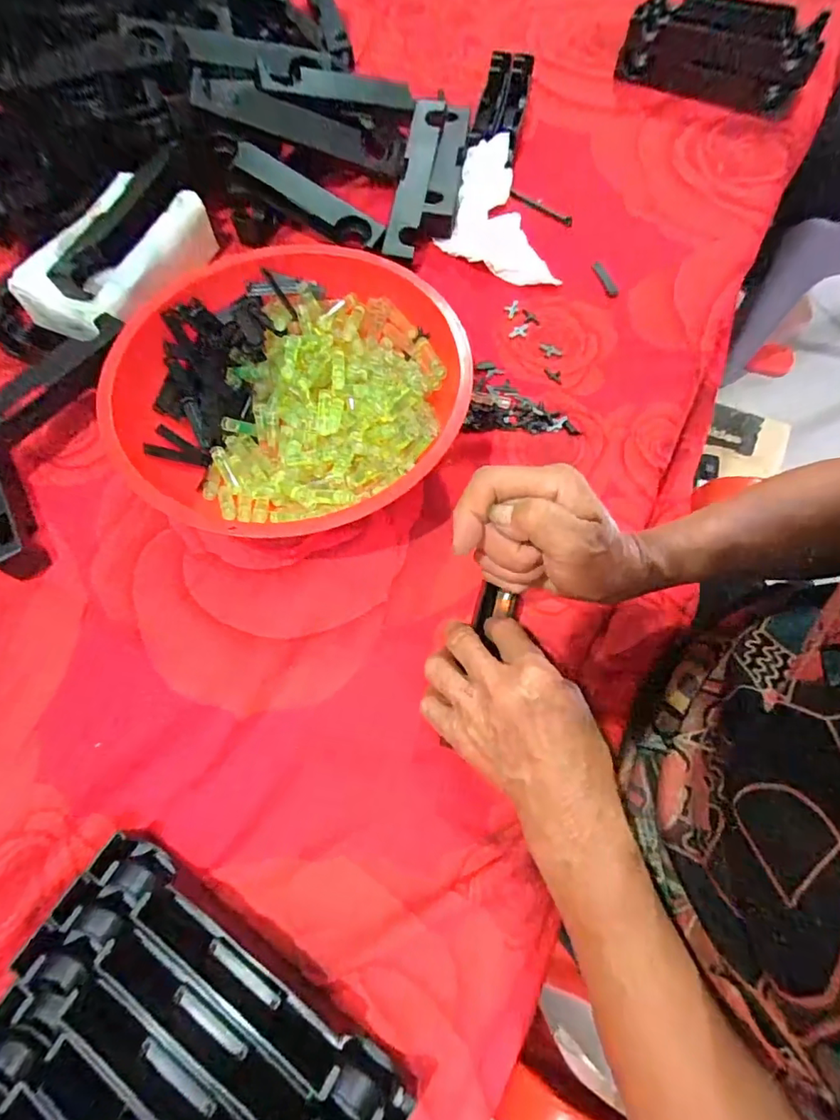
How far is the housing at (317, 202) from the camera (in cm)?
50.6
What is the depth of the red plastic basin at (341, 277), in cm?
39.2
